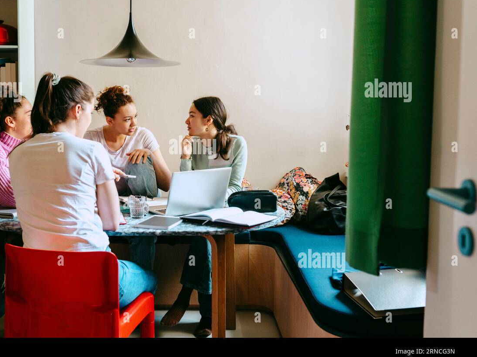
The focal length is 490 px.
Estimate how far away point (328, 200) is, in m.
2.97
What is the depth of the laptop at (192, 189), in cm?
223.8
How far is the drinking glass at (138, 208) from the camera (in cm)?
220.9
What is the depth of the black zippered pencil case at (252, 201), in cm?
242.8
